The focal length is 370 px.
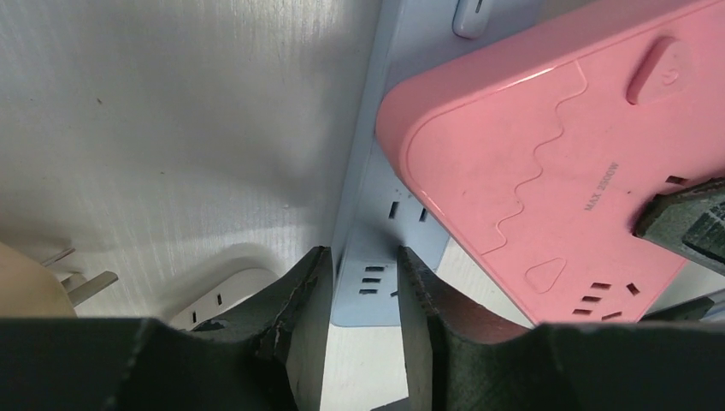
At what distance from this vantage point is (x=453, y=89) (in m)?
0.10

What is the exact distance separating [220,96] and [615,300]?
17.2 centimetres

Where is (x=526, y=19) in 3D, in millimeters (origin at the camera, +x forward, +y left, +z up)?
(112, -49, 58)

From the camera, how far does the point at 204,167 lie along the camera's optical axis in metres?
0.13

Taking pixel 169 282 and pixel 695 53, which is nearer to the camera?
pixel 695 53

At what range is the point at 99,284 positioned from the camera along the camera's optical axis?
12.6 cm

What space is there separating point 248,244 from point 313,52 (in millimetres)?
79

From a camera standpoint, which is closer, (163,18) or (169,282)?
(163,18)

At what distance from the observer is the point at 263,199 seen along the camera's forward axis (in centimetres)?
14.5

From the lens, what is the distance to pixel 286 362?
0.06m

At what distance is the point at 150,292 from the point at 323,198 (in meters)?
0.08

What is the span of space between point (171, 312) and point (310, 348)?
10.2 cm

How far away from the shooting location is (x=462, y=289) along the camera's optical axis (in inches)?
8.80

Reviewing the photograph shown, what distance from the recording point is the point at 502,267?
128 mm

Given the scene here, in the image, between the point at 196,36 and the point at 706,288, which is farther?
the point at 706,288

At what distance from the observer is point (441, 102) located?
96mm

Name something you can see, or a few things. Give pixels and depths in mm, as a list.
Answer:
- pink socket (530, 171): 108 mm
- blue strip (376, 274): 156 mm

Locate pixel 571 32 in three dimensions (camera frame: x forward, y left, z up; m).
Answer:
(0.101, -0.057, 0.049)
